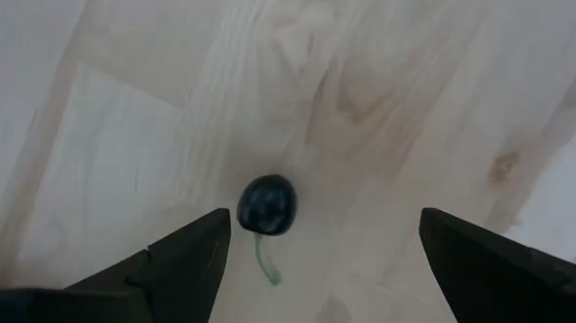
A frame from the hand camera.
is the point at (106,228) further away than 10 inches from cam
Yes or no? no
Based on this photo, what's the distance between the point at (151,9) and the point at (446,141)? 5.1 inches
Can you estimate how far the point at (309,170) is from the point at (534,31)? 4.1 inches
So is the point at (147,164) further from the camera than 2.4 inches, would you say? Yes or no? yes
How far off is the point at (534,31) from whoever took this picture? 4.8 inches
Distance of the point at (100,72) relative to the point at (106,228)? 2.6 inches
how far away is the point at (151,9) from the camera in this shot 4.9 inches
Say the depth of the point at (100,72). 5.1 inches
